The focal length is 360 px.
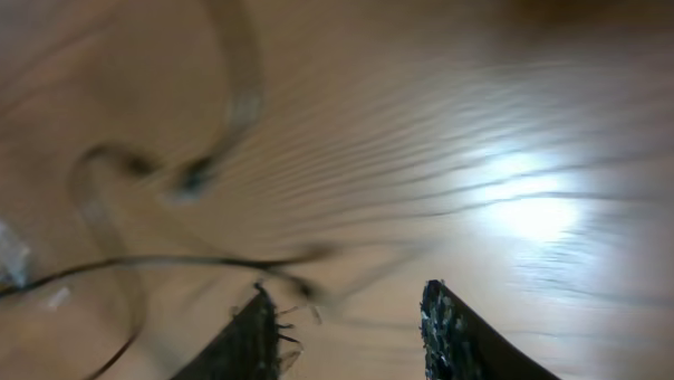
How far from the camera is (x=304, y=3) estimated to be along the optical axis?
0.465ft

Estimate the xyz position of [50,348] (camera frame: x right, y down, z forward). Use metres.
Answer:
(-0.580, 0.320, 0.736)

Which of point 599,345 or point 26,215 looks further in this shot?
point 26,215

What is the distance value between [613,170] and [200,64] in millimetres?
184

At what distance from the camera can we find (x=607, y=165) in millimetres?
125

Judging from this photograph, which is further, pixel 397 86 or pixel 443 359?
pixel 397 86

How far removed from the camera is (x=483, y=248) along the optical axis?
0.166m

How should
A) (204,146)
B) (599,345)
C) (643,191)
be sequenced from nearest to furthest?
(643,191) → (599,345) → (204,146)

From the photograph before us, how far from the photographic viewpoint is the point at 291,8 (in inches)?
5.70

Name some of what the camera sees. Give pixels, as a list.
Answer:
- blurred black cable (153, 263)

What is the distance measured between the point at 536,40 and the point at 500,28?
12mm

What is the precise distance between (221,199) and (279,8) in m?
0.127

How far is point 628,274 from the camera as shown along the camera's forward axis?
0.143 metres

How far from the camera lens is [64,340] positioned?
0.644 m

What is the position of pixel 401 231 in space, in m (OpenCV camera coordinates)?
(0.032, 0.021, 0.182)

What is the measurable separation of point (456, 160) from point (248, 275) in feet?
0.591

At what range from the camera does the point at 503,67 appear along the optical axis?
123mm

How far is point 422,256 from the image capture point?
185 mm
